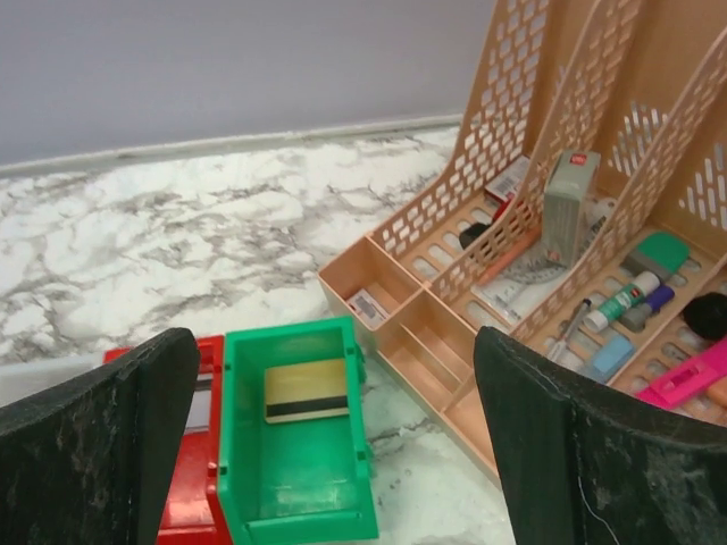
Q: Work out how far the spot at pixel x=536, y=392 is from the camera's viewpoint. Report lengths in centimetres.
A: 9.9 cm.
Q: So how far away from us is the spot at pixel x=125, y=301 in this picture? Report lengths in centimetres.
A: 58.8 cm.
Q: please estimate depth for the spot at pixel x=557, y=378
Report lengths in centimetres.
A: 9.9 cm.
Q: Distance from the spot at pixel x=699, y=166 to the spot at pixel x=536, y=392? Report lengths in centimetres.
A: 47.2 cm.
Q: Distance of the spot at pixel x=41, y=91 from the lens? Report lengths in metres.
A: 0.649 m.
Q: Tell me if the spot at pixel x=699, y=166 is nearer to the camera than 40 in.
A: Yes.
